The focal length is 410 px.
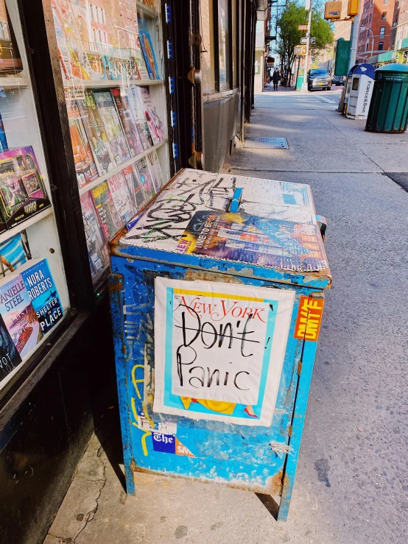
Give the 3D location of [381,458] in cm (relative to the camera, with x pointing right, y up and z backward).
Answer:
(86, -90, -197)

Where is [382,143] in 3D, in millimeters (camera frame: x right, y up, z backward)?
(4012, 2879, -9148)

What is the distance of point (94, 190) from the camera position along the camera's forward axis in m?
2.29

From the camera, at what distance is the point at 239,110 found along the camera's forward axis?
8.71 m

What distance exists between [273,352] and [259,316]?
0.14 meters

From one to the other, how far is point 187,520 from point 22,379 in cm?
89

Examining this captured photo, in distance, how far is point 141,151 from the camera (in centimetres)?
288

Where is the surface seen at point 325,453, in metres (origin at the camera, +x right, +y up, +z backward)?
(0.60, -0.89, -2.00)

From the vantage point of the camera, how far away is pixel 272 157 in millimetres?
7793

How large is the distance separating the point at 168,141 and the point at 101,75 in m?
1.10

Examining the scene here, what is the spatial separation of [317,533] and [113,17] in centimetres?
286

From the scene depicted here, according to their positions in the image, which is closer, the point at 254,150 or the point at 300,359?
the point at 300,359

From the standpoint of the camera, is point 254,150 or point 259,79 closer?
point 254,150

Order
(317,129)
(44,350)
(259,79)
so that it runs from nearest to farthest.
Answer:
1. (44,350)
2. (317,129)
3. (259,79)

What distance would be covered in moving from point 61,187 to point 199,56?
2091 mm

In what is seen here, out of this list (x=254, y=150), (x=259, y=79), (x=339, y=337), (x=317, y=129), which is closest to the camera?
(x=339, y=337)

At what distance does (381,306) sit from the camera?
10.3 feet

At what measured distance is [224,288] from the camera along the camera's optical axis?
131 cm

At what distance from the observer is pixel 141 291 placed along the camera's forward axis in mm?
1394

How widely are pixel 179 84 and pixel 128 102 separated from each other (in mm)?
702

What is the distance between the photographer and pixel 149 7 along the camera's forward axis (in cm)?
285

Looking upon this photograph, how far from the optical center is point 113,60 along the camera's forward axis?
2469mm

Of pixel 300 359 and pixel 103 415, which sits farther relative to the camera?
pixel 103 415
